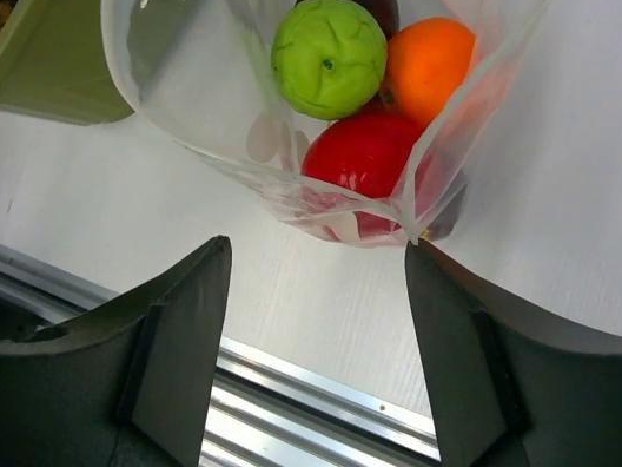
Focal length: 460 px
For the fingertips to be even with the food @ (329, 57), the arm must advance 4.8 inches.
